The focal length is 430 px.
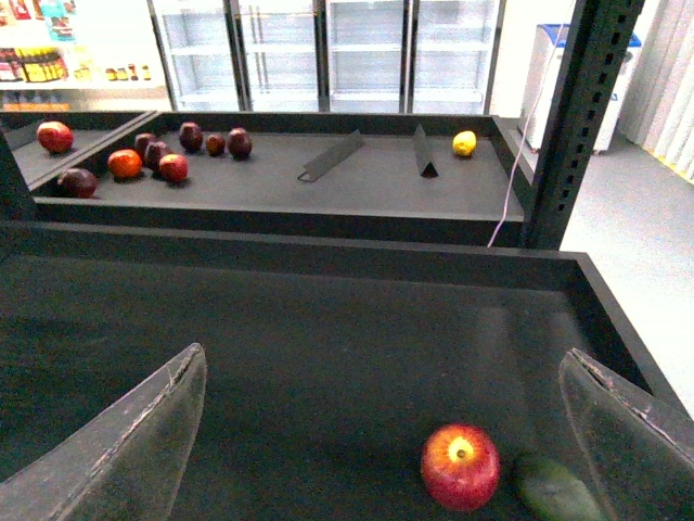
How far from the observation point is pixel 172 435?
8.1 centimetres

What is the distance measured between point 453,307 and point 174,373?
0.69 metres

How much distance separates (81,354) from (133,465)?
27.30 inches

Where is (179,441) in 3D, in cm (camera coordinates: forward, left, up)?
(8.5, 3.3, -3.5)

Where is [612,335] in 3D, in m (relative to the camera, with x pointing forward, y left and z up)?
(0.598, -0.370, -0.098)

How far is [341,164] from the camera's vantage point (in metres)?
1.27

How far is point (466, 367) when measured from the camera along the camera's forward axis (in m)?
0.63

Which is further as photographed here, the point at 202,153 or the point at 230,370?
the point at 202,153

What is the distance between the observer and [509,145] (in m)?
1.18

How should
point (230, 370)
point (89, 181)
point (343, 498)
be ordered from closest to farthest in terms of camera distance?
1. point (343, 498)
2. point (230, 370)
3. point (89, 181)

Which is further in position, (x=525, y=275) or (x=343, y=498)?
(x=525, y=275)

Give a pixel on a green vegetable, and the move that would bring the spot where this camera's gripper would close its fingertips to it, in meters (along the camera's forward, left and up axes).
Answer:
[553, 491], offset (0.329, -0.199, -0.204)

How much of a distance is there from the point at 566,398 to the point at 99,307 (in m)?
0.81

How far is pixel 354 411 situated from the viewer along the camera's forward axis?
56.6 centimetres

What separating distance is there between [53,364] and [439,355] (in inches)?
22.57

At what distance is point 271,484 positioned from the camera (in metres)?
0.48

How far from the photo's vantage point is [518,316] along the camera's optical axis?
72.0cm

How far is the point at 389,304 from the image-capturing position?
2.456ft
